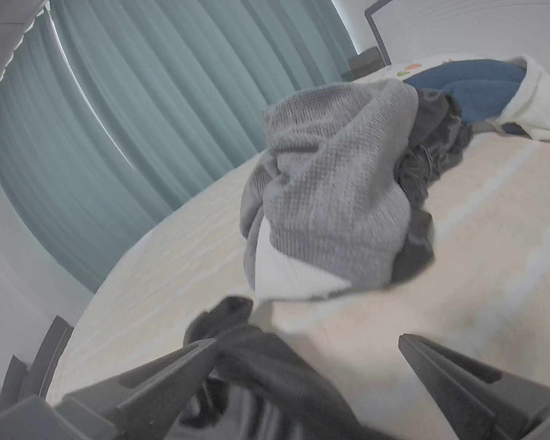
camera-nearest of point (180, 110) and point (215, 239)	point (215, 239)
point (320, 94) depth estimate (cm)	16.1
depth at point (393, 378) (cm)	7.3
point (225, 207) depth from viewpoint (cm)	49.9
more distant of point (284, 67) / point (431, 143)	point (284, 67)
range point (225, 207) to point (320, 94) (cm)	38.4
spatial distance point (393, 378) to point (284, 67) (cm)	148.6
